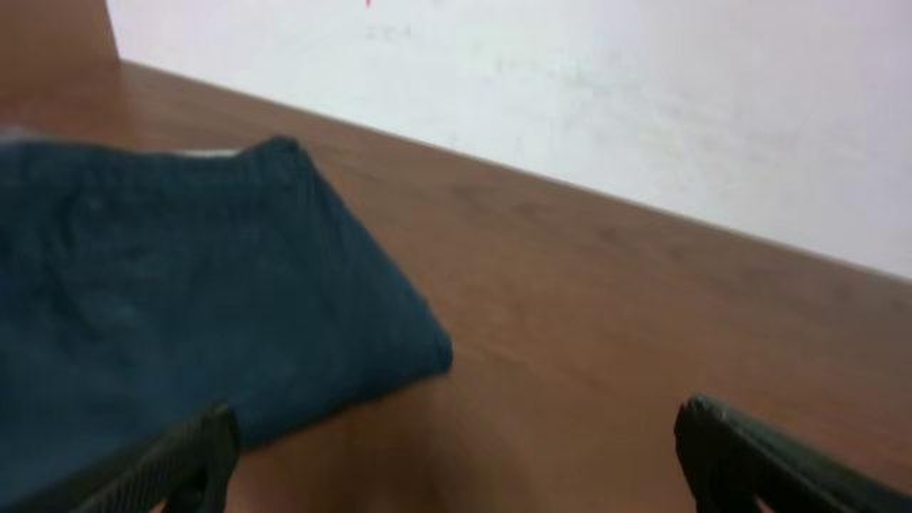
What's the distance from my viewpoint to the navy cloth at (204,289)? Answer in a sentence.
The depth is 32.3 centimetres.

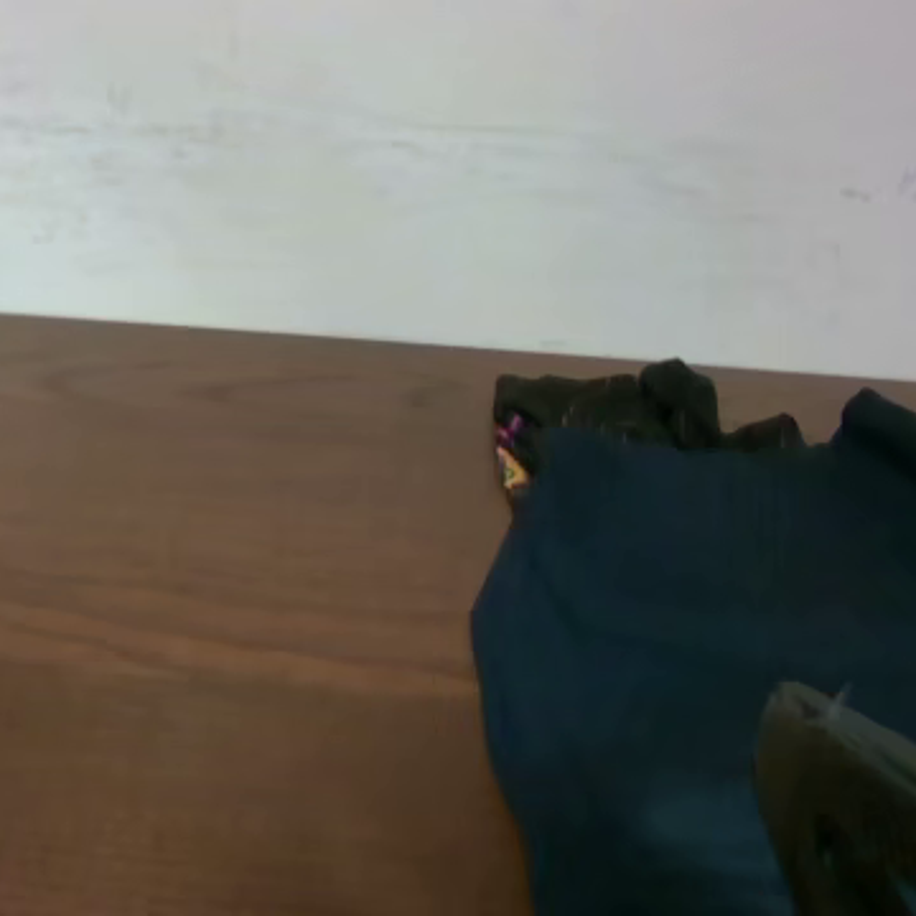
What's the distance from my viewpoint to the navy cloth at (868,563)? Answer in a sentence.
The depth is 37.9 centimetres.

